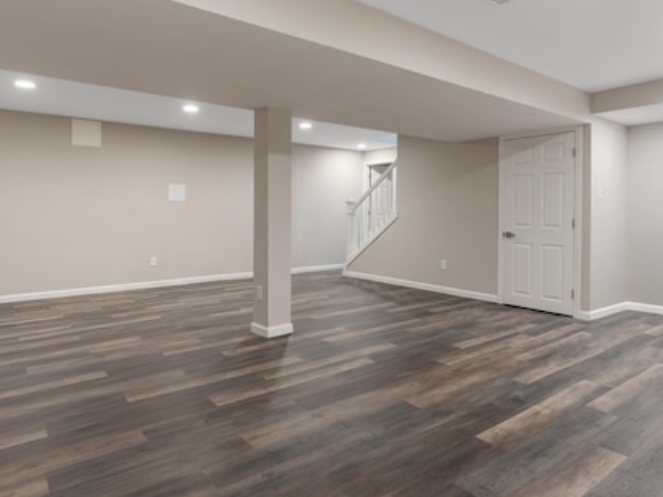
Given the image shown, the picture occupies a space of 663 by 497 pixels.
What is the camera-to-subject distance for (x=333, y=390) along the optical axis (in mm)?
3188

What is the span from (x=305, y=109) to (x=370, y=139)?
3.98 m

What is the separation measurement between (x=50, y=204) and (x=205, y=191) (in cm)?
229

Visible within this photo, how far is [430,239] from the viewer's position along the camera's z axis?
7047 mm

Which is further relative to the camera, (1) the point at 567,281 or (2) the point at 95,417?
(1) the point at 567,281

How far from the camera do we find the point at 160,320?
5.13m

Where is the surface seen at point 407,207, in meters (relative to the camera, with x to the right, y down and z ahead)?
(1.27, -0.70, 7.42)

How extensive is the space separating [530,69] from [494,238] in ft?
8.48

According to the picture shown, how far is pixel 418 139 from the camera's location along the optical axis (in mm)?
7233

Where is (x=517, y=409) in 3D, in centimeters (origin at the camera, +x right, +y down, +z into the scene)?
(119, 102, 288)

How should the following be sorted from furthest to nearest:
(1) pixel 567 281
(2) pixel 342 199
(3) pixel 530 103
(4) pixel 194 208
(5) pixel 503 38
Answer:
(2) pixel 342 199 > (4) pixel 194 208 > (1) pixel 567 281 > (3) pixel 530 103 > (5) pixel 503 38

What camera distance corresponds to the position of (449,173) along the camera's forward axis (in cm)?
675

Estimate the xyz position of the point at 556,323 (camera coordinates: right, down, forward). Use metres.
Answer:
(2.53, 0.84, 5.04)

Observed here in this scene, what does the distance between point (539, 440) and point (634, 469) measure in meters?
0.44

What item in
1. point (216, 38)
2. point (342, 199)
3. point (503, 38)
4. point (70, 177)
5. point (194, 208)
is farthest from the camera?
point (342, 199)

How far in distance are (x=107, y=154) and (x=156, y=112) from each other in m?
1.37

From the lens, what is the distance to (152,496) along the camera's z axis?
2.03 meters

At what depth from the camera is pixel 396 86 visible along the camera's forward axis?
3.54 metres

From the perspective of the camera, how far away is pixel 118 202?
22.8 feet

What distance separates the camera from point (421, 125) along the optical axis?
5.22m

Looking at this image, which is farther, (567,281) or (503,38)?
(567,281)

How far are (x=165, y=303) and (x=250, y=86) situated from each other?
3.55m

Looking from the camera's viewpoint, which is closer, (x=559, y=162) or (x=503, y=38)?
(x=503, y=38)
